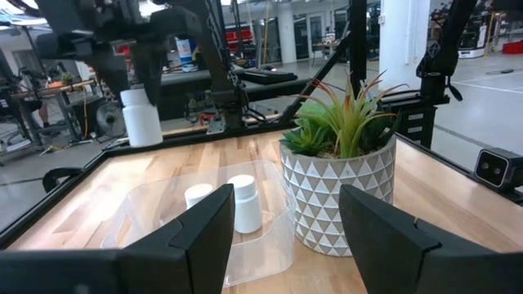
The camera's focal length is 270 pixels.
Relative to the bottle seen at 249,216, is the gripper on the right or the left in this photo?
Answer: right
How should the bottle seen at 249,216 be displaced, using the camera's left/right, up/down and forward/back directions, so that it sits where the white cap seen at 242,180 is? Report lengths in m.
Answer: 0.009 left / 0.051 up / 0.008 back
